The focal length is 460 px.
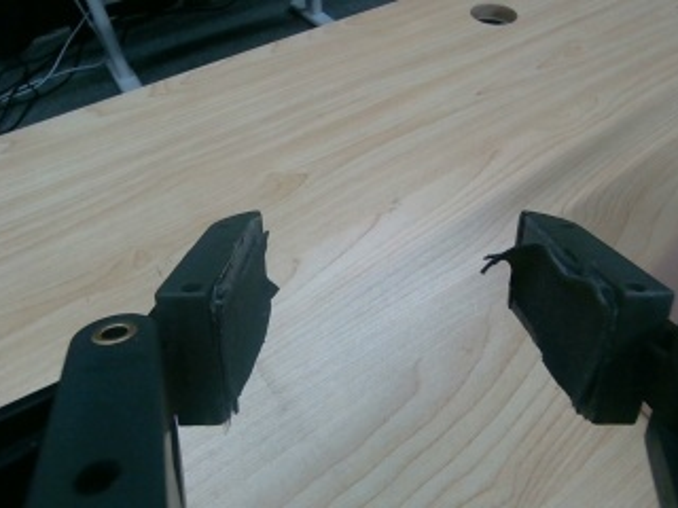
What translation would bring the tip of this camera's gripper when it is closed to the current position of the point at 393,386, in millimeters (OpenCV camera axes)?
(14, 61, 123)

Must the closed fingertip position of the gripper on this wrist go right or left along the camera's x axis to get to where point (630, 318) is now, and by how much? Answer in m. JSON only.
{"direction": "right", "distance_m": 0.033}

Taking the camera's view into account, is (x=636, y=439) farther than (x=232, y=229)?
Yes

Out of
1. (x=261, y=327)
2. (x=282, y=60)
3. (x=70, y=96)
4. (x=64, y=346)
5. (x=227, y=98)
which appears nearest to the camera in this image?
(x=261, y=327)

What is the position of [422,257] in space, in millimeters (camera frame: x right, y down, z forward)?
(53, 2, 287)

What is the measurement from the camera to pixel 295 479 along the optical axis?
211 mm

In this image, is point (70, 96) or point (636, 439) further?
point (70, 96)

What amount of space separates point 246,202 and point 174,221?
4.9 centimetres

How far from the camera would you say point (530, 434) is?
0.717 ft

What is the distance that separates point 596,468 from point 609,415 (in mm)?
165

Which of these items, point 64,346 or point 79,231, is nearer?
point 64,346

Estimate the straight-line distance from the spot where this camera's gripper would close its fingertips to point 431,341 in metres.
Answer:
0.148

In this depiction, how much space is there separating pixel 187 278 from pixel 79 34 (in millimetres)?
2010

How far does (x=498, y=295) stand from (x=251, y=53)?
330mm

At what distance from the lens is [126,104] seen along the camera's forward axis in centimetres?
39.5

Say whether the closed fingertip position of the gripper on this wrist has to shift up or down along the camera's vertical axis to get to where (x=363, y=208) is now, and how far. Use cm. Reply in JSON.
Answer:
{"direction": "up", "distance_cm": 3.9}

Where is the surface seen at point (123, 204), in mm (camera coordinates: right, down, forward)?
(-148, -34, 322)

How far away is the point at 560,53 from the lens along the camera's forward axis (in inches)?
16.91

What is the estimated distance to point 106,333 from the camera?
0.073 meters

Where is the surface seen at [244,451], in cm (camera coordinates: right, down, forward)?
(-4.5, 9.4, 21.9)

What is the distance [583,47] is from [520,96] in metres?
0.115

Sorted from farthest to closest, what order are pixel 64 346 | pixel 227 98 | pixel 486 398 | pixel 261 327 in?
1. pixel 227 98
2. pixel 64 346
3. pixel 486 398
4. pixel 261 327

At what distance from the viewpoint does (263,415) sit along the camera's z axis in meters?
0.230

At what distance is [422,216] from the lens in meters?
0.307

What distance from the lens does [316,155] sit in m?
0.348

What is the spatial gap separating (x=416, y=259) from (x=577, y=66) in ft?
0.915

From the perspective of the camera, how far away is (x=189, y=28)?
5.873 feet
